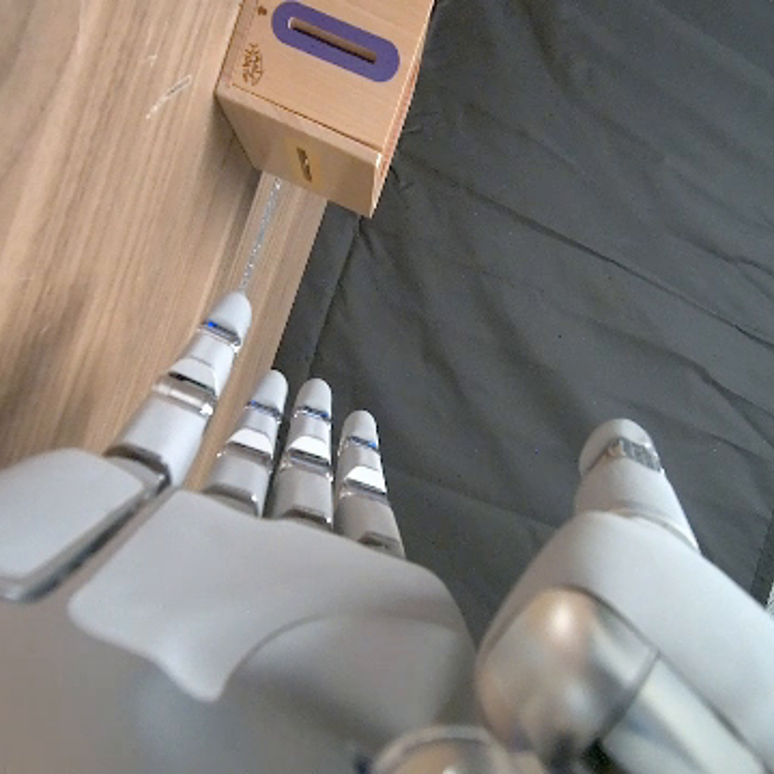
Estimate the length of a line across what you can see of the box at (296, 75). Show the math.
Physical size ~ 9.1 cm
Edge pixels: (229, 54), (405, 109)
Size in the image = sqrt((405 - 229)**2 + (109 - 54)**2) = 184 px
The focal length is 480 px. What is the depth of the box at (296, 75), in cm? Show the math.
Distance = focal length * physical size / size in the image = 480 * 9.1 / 184 = 23.7 cm
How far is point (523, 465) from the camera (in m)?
0.700
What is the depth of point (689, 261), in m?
0.735
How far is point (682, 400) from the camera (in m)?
0.729
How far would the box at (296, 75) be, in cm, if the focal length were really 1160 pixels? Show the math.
Distance = focal length * physical size / size in the image = 1160 * 9.1 / 184 = 57.4 cm
